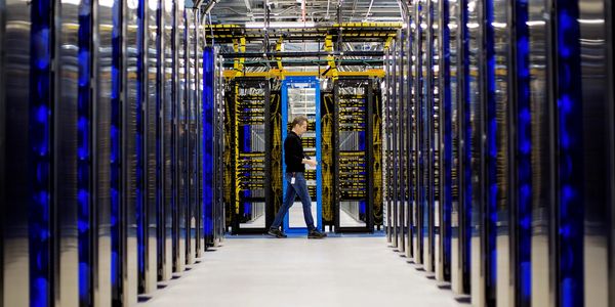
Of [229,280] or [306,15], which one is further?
[306,15]

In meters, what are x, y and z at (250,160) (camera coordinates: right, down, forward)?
(-0.97, 0.11, 11.73)

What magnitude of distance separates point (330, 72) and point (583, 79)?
956cm

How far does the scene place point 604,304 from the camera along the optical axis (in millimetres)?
2938

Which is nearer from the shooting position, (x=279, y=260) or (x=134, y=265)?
(x=134, y=265)

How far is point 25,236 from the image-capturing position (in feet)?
10.8

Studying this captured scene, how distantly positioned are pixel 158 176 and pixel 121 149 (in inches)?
56.5

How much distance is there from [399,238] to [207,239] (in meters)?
2.83

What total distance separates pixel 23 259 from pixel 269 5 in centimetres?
1072

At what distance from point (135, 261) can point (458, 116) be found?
2953 millimetres

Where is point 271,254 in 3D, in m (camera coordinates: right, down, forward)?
(-0.49, 1.36, 9.23)

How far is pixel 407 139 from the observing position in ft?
28.3

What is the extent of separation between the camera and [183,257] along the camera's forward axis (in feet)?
25.7

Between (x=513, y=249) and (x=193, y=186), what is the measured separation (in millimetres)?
5206

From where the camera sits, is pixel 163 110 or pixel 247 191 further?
pixel 247 191

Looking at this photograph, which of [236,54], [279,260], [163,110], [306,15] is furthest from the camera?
[306,15]

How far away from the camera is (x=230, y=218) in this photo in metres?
12.1

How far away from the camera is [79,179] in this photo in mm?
4246

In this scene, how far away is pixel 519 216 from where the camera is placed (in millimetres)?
4207

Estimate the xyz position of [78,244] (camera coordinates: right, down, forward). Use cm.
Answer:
(-143, 56, 428)

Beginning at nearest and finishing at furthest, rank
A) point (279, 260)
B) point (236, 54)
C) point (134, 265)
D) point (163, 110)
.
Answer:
point (134, 265) → point (163, 110) → point (279, 260) → point (236, 54)

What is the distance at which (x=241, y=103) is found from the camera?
38.5 feet

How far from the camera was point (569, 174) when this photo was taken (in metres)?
3.29
